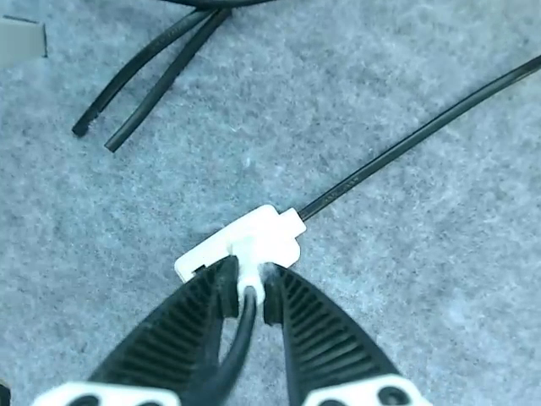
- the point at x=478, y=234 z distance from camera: 170 mm.
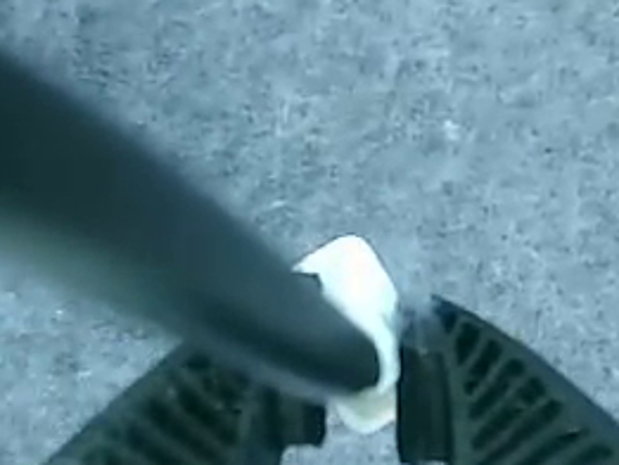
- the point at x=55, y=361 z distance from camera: 205 mm.
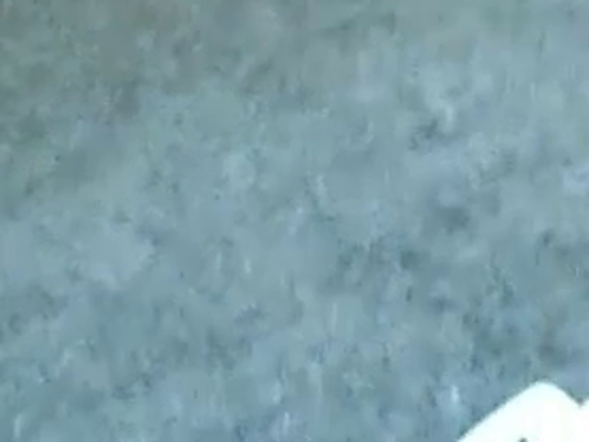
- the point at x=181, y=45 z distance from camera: 251 mm.
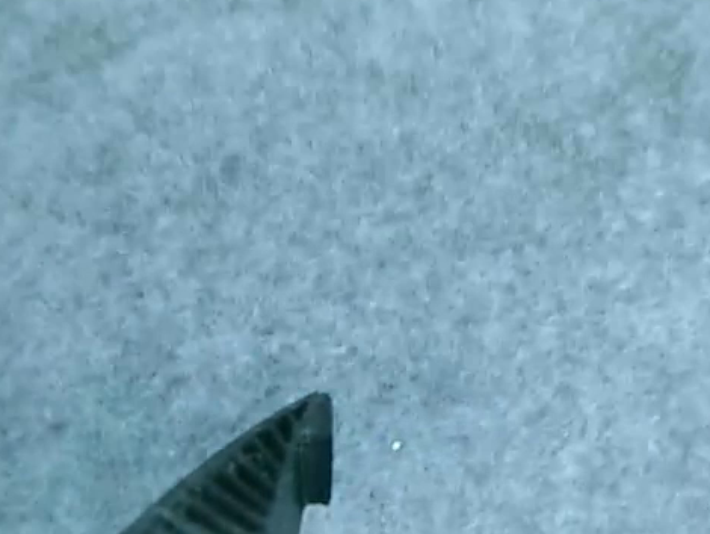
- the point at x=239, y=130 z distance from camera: 174 mm.
